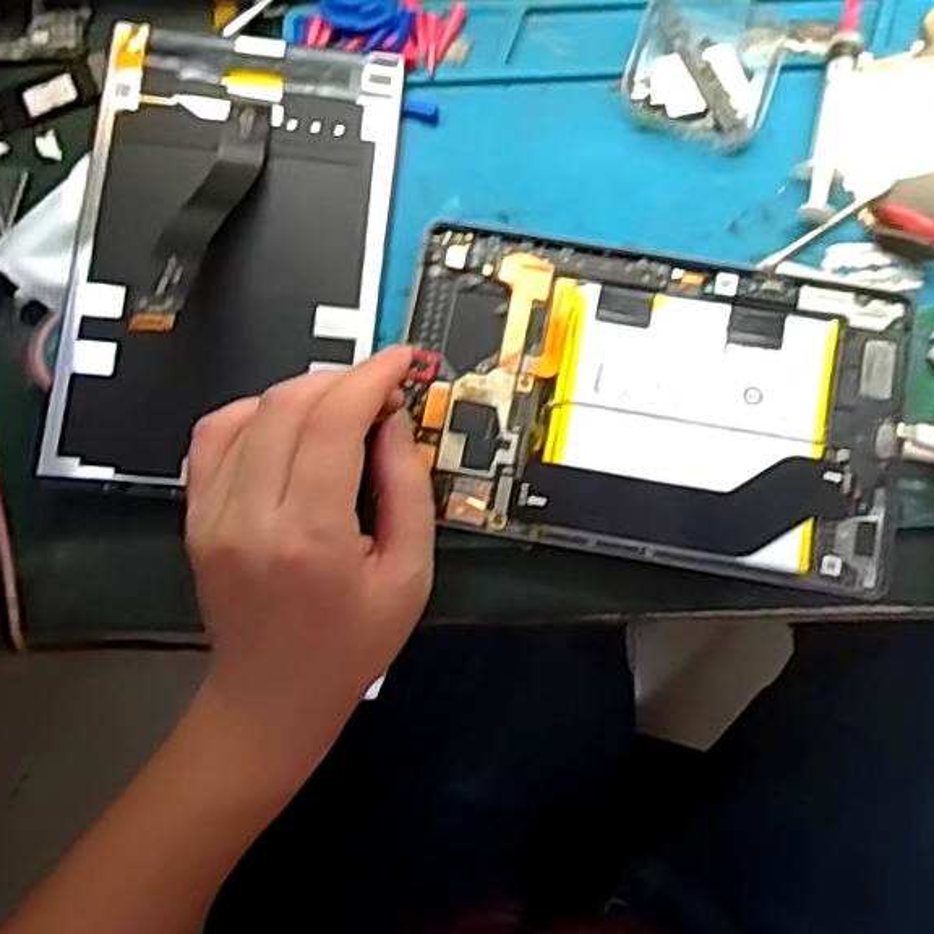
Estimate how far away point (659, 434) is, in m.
0.369
